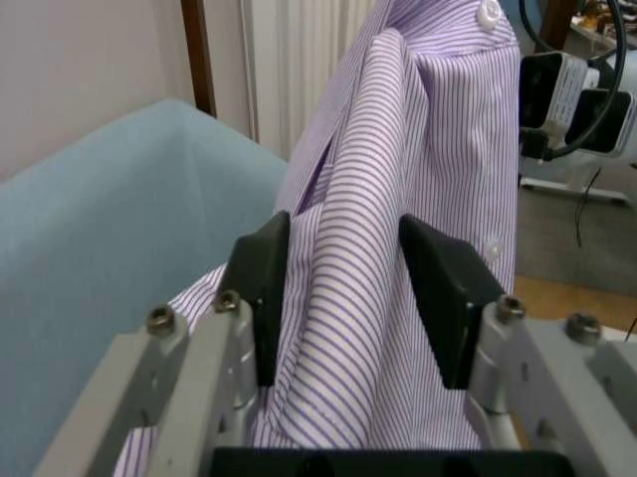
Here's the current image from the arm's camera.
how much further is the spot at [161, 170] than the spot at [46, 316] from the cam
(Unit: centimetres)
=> 18.4 centimeters
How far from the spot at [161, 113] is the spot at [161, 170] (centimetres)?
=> 10.3 centimeters
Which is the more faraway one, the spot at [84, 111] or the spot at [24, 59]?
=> the spot at [84, 111]
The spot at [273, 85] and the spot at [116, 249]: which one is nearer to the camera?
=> the spot at [116, 249]
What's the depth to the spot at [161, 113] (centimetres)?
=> 65.4 centimeters
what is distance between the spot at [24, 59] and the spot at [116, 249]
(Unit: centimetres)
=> 23.4 centimeters
